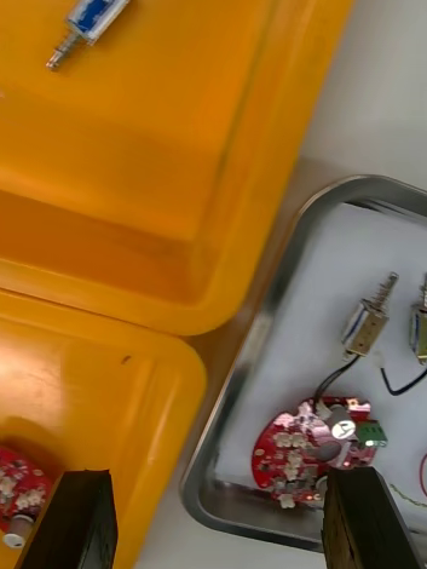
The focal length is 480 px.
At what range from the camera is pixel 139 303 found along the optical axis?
214mm

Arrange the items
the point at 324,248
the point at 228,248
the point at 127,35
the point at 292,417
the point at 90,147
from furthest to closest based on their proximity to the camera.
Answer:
the point at 292,417, the point at 324,248, the point at 90,147, the point at 127,35, the point at 228,248

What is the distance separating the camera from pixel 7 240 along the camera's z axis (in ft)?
0.719

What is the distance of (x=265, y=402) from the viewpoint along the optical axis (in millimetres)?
318

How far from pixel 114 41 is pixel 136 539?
0.271m

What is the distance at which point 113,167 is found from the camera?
252 mm

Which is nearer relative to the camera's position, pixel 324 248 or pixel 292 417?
pixel 324 248

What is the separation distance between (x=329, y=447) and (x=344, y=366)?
2.48 inches

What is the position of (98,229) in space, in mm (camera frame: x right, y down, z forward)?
(-62, -30, 257)

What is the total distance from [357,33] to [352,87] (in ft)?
0.085

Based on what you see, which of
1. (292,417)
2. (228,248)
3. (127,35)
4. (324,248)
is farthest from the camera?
(292,417)

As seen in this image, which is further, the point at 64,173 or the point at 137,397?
the point at 137,397

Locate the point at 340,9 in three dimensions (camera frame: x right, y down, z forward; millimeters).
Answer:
(46, -99, 164)

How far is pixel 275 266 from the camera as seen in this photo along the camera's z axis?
0.830ft

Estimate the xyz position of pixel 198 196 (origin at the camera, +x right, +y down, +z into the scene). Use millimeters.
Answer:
(-8, -48, 260)

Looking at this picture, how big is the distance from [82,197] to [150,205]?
37mm

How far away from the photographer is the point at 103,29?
0.211 m

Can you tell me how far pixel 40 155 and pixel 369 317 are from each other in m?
0.203

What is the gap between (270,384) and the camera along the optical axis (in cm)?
31.1

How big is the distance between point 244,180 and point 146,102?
82mm

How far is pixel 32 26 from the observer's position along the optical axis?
0.221 metres

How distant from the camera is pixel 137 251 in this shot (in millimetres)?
249

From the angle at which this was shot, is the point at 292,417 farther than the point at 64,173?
Yes
